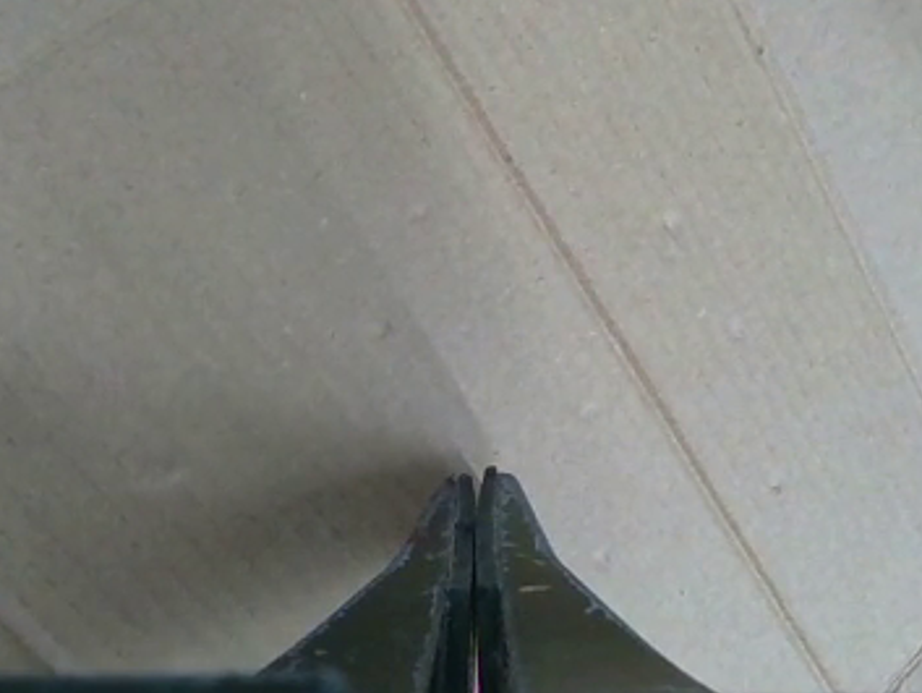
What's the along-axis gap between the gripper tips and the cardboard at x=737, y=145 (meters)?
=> roughly 0.051 m
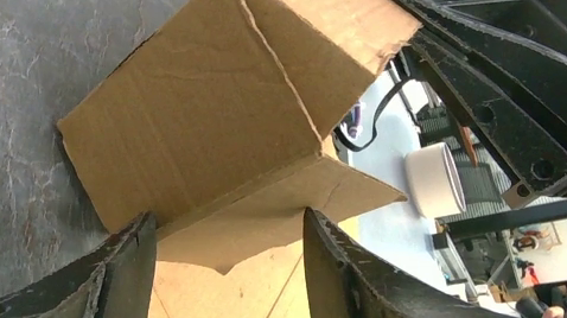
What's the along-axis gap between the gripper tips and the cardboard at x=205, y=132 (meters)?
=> roughly 0.010 m
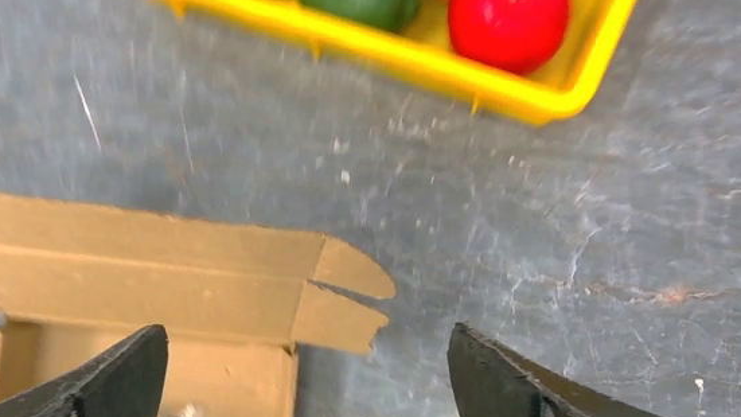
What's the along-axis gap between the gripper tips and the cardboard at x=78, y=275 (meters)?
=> roughly 0.081 m
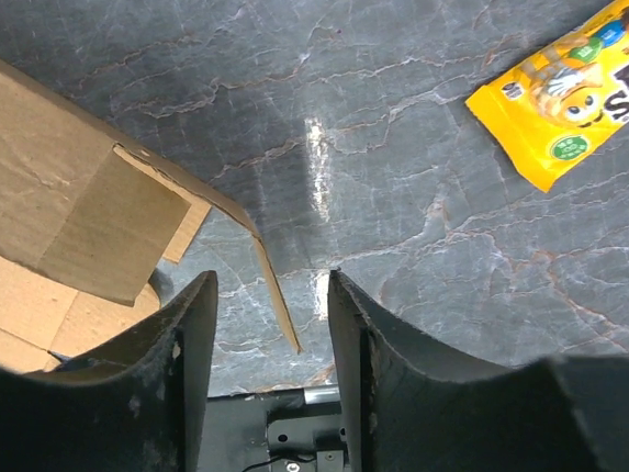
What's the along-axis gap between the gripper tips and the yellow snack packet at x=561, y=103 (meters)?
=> roughly 0.098 m
